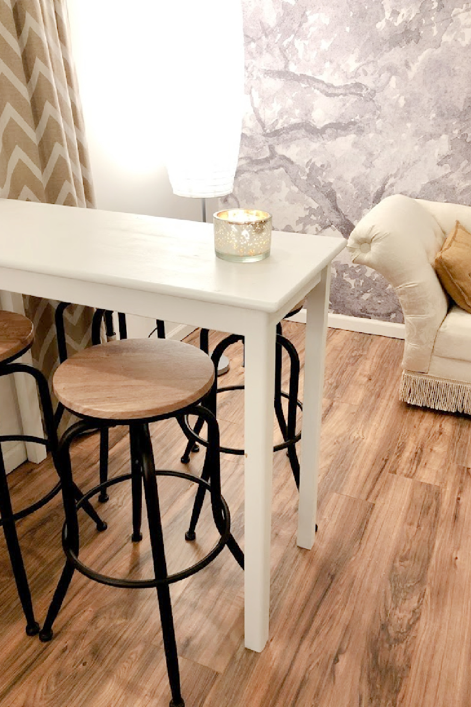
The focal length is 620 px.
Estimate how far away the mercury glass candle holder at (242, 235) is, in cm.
133.0
